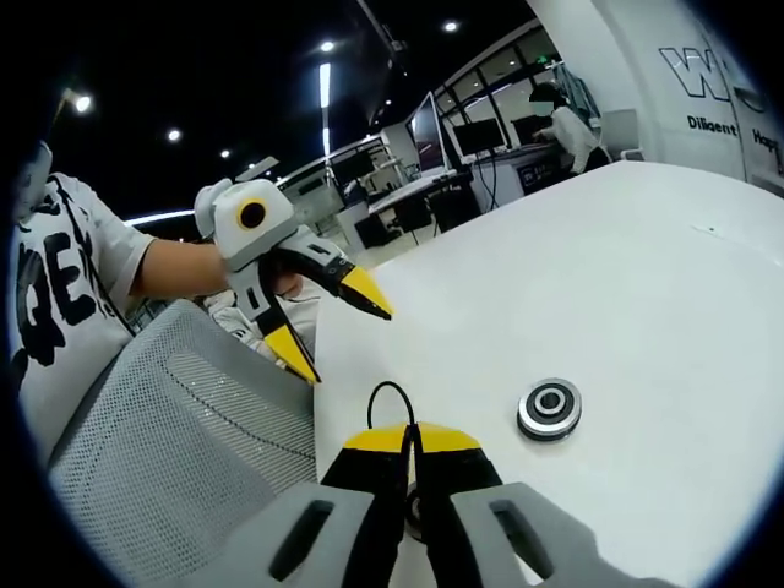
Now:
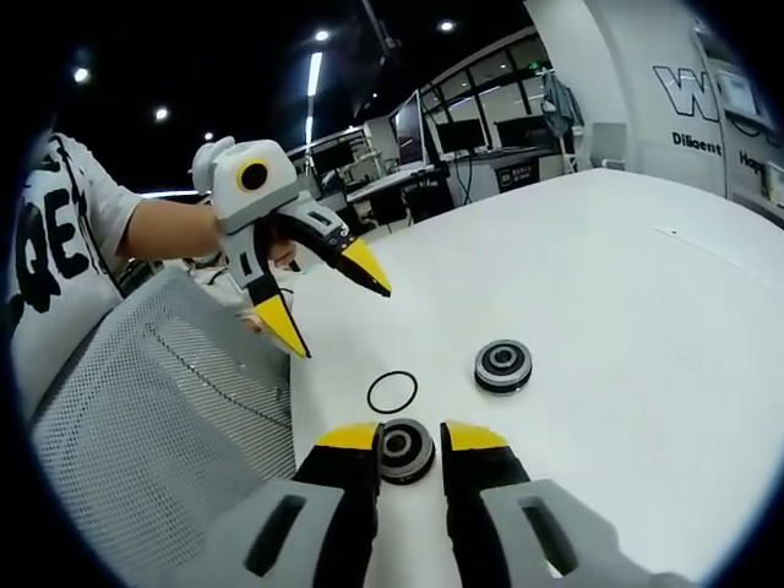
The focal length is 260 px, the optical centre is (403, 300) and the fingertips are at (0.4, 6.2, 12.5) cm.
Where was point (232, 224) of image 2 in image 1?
[236, 262]
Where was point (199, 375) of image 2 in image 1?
[215, 410]
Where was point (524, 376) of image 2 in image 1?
[574, 422]
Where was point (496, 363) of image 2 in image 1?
[543, 409]
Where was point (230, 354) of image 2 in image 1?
[247, 386]
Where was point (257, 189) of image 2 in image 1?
[257, 227]
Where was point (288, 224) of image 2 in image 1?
[290, 258]
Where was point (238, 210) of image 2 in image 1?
[241, 248]
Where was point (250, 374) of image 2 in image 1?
[269, 406]
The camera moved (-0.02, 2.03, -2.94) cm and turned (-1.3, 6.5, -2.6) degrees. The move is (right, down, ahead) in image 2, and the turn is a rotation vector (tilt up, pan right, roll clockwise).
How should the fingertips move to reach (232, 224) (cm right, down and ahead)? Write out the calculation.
In image 1: (236, 262)
Lens distortion: too large to triangulate
Depth by eye ≈ 17.2 cm
Right of the camera ≈ -14.0 cm
Down from the camera ≈ -6.2 cm
Offset = (right, down, depth) - fingertips = (-14.0, -6.2, 17.2) - (0.4, 6.2, 12.5) = (-14.4, -12.4, 4.7) cm
Between the fingers? no
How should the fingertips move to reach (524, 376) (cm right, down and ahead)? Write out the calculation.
In image 1: (574, 422)
Lens distortion: too large to triangulate
Depth by eye ≈ 15.7 cm
Right of the camera ≈ 8.2 cm
Down from the camera ≈ 5.1 cm
Offset = (right, down, depth) - fingertips = (8.2, 5.1, 15.7) - (0.4, 6.2, 12.5) = (7.8, -1.1, 3.2) cm
Between the fingers? no
